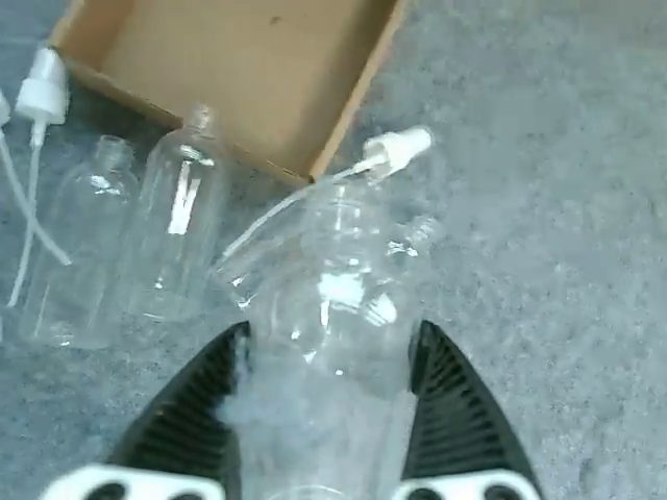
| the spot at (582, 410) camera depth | 30.4 centimetres. |
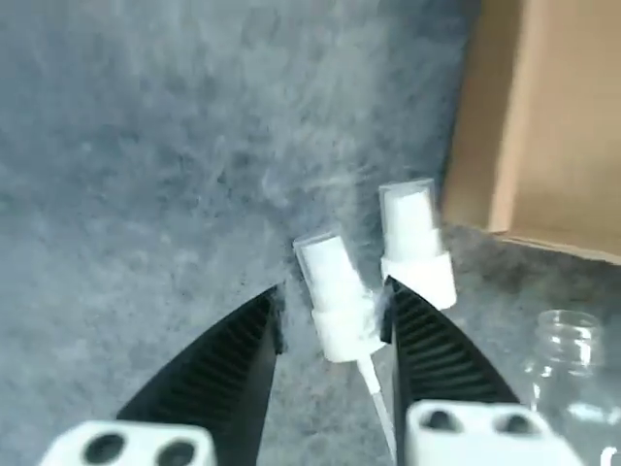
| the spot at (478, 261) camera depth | 15.5 centimetres. |
